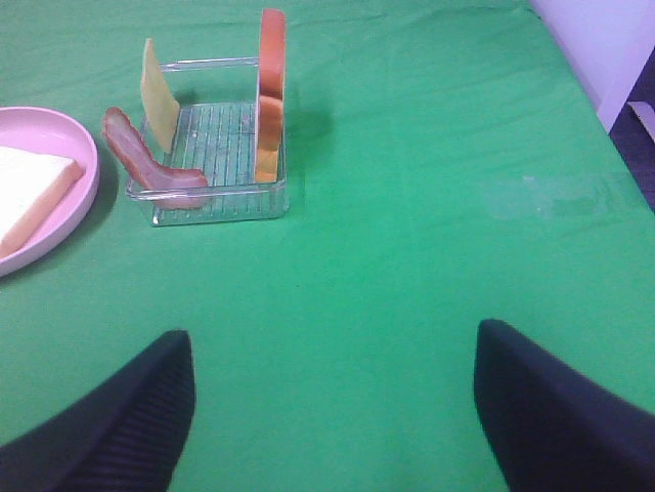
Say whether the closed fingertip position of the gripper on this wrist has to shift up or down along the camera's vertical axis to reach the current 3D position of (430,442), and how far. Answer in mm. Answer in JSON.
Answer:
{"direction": "down", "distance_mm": 109}

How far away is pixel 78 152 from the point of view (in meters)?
0.501

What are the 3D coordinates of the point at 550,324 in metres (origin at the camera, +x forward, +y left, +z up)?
(0.389, -0.168, -0.073)

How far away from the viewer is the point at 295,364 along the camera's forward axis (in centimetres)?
37.2

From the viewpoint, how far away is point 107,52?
0.622 metres

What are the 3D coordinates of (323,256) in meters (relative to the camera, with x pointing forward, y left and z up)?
(0.432, 0.003, -0.024)

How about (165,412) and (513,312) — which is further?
(513,312)

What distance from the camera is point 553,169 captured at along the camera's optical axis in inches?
19.36

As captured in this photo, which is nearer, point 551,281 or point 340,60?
point 551,281

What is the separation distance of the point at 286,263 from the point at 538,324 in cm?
20.3

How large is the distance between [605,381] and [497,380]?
0.309m

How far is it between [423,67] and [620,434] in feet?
1.879

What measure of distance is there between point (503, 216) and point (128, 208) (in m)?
0.337

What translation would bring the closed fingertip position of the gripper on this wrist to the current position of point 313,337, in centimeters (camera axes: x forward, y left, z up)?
(26.5, 1.1, -5.1)

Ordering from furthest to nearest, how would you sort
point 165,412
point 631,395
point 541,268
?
point 541,268
point 631,395
point 165,412

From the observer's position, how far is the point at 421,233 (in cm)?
44.6

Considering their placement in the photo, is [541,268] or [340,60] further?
[340,60]

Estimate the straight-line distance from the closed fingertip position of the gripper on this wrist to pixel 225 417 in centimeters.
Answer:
25.9

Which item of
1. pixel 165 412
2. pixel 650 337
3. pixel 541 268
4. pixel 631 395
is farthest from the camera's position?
pixel 541 268

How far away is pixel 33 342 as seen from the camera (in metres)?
0.387

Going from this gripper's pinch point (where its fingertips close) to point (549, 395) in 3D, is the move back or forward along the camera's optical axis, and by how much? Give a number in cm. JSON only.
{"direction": "back", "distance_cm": 3.4}

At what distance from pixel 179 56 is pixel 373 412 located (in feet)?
1.545

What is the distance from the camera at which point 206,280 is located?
16.49 inches

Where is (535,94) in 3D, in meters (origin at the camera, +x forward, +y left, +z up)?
(0.563, -0.227, 0.145)

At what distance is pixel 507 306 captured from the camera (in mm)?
399

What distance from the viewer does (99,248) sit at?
1.447 ft

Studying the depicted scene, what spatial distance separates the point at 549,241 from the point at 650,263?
79mm
